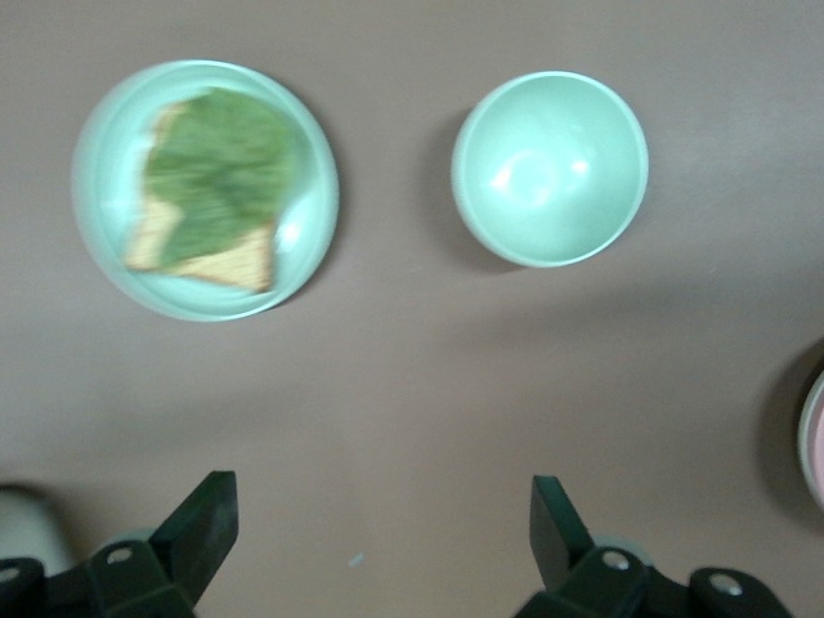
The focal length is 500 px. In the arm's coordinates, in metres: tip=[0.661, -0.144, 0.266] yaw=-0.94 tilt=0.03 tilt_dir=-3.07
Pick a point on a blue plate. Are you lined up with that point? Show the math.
Blue plate: pixel (116, 138)
Where the gripper would land: (409, 353)
Gap right in the image ~ -0.228 m
Gap up in the image ~ 0.179 m
Image right, in the arm's axes = (cos(yaw), sin(yaw)) = (cos(-0.94), sin(-0.94)) = (0.590, -0.808)
Image up, in the arm's axes = (-sin(yaw), cos(yaw)) = (0.808, 0.590)
Move = gap right * image right + gap up * image up = -0.228 * (0.590, -0.808) + 0.179 * (0.808, 0.590) = (0.010, 0.290) m
Goal = tip + move = (0.661, -0.144) + (0.010, 0.290) = (0.671, 0.146) m
Length of the move = sqrt(0.010**2 + 0.290**2) = 0.290 m
Lined up (within 0.02 m)? 0.290 >= 0.02, so no
